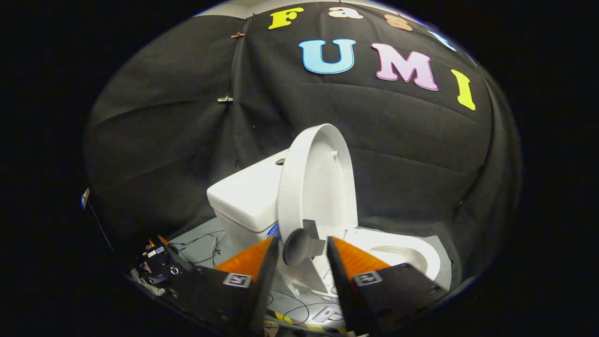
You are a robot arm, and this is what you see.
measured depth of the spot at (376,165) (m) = 0.773
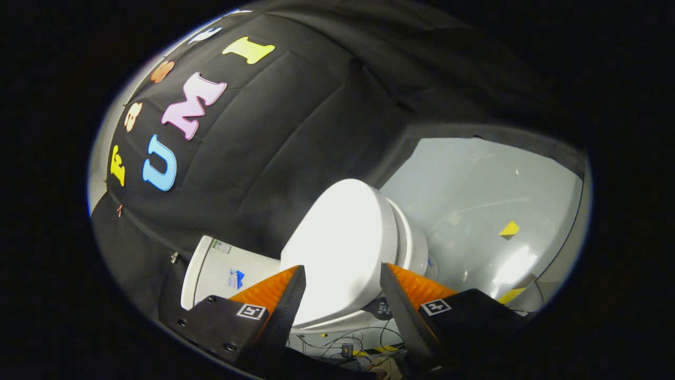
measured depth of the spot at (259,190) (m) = 0.807
